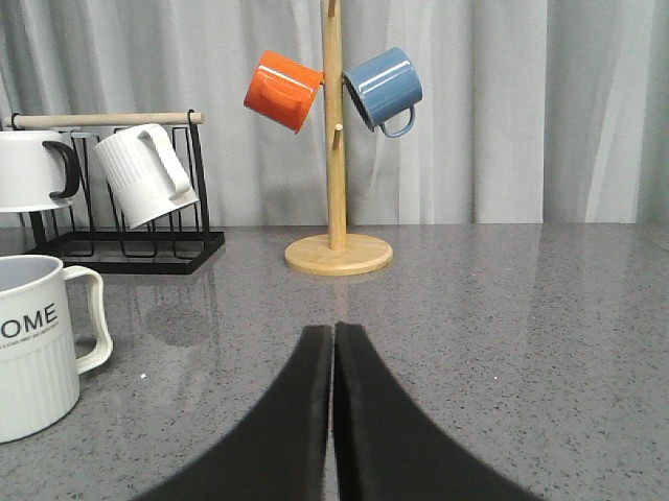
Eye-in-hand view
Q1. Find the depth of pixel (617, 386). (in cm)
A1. approximately 36 centimetres

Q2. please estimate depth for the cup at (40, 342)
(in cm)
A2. approximately 32 centimetres

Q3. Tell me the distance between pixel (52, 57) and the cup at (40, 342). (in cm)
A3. approximately 61 centimetres

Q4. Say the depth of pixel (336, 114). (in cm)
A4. approximately 58 centimetres

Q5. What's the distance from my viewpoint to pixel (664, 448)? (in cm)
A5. approximately 30 centimetres

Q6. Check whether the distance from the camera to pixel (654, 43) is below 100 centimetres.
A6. yep

